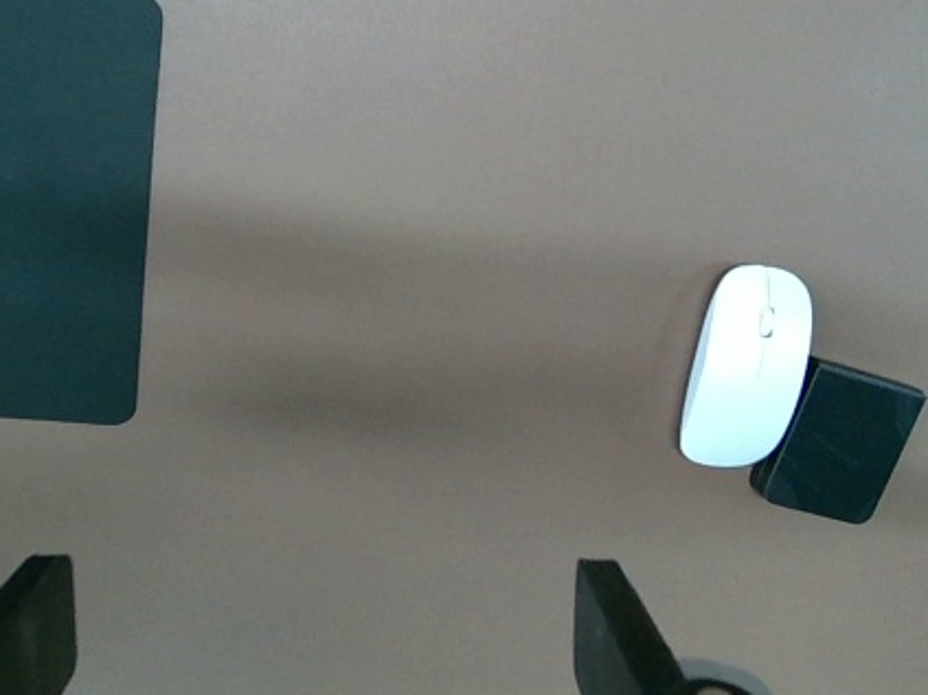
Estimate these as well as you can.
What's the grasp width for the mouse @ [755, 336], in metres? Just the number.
0.058
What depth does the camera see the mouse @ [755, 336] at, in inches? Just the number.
17.1
